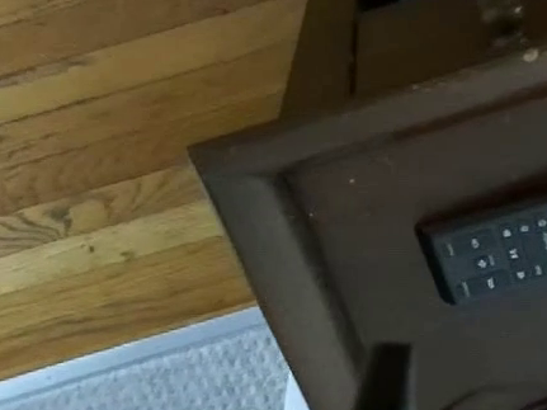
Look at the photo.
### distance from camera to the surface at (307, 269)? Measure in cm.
47.2 cm.

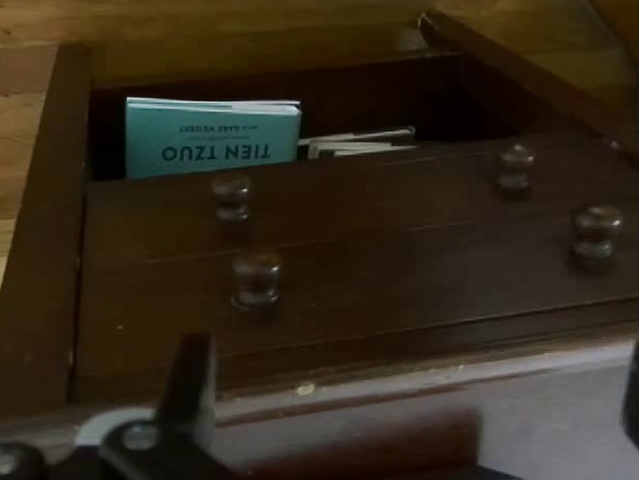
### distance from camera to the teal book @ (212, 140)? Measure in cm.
71.8 cm.

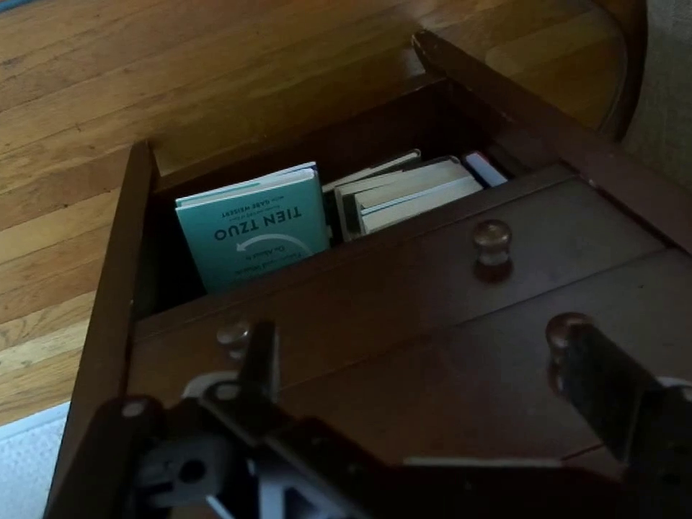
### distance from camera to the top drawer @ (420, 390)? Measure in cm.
31.2 cm.

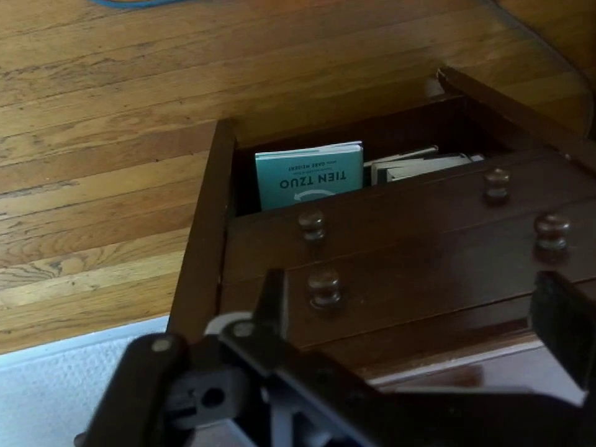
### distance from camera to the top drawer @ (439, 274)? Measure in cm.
36.3 cm.

